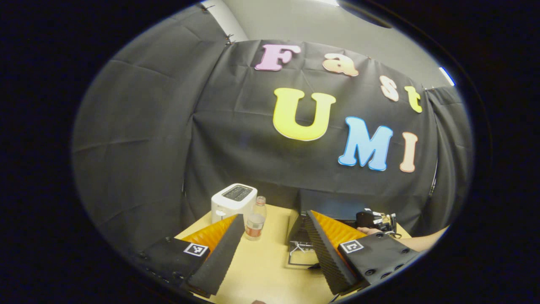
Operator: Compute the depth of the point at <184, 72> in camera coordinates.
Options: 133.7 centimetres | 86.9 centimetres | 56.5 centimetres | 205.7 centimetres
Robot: 56.5 centimetres
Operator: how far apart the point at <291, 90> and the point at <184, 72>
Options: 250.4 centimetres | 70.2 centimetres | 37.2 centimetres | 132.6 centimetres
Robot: 70.2 centimetres
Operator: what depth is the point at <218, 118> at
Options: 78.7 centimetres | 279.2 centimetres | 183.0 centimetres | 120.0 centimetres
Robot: 78.7 centimetres
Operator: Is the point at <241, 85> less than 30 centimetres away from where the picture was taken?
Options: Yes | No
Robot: No
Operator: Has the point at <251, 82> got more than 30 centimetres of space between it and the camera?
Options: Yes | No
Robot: Yes
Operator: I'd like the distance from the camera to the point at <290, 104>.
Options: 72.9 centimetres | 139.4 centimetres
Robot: 72.9 centimetres
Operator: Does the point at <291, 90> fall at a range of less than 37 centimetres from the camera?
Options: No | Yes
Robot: No
